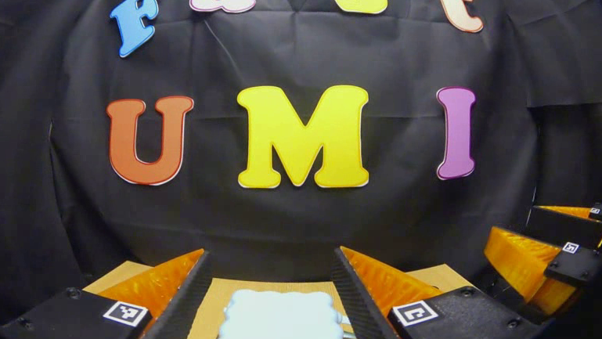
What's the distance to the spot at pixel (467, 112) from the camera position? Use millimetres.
approximately 626 mm
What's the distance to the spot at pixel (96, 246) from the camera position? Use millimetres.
approximately 602 mm
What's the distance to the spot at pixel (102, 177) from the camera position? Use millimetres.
approximately 593 mm
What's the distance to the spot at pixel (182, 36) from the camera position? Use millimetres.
approximately 573 mm
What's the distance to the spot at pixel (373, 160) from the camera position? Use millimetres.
approximately 634 mm
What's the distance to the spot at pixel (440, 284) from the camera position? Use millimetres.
approximately 571 mm
